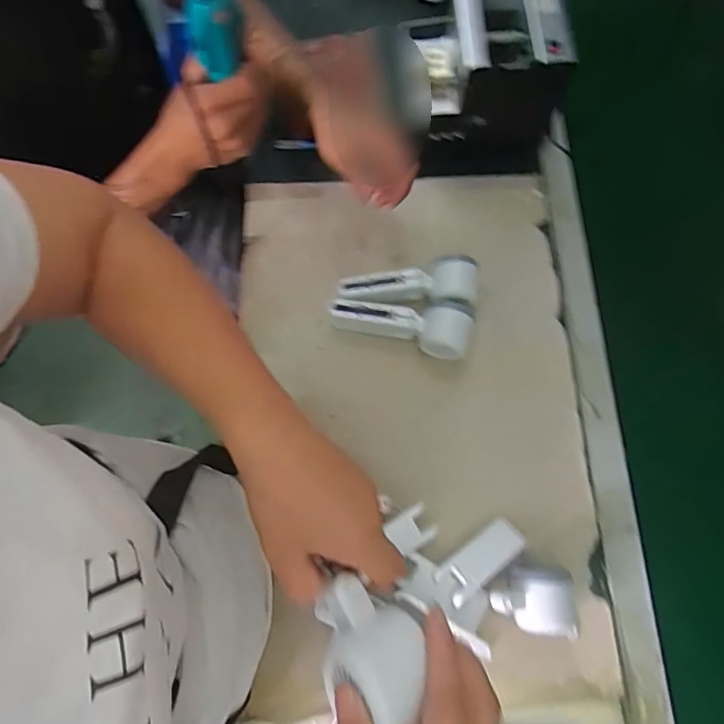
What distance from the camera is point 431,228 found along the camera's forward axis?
2.058 ft

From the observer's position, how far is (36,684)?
0.568 feet

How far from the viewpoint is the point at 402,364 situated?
58.0 centimetres

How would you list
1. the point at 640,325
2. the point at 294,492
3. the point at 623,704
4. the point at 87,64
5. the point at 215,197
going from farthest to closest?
the point at 215,197
the point at 640,325
the point at 87,64
the point at 623,704
the point at 294,492

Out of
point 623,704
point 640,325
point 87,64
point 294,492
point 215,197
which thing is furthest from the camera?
point 215,197

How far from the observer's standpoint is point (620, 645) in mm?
498

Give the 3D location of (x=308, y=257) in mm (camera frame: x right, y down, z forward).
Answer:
(-68, -133, 629)

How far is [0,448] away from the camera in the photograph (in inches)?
7.78

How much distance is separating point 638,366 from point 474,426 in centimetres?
33.1

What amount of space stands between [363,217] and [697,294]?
0.474 m

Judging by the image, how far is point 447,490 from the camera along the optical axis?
21.57 inches

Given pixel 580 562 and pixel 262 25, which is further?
pixel 262 25

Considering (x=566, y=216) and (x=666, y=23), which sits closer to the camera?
(x=566, y=216)

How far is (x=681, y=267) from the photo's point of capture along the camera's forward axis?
2.284ft

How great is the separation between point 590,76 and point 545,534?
768 mm

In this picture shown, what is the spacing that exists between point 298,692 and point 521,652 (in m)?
0.226

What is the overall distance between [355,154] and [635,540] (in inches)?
20.81

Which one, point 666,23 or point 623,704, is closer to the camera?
point 623,704

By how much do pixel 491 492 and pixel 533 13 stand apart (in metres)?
0.540

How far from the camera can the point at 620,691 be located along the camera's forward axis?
478 millimetres

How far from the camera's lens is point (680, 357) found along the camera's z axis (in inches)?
27.61

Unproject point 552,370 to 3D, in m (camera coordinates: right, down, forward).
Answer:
(0.223, 0.009, 0.576)

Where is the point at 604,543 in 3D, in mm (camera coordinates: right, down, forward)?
(259, 193, 525)
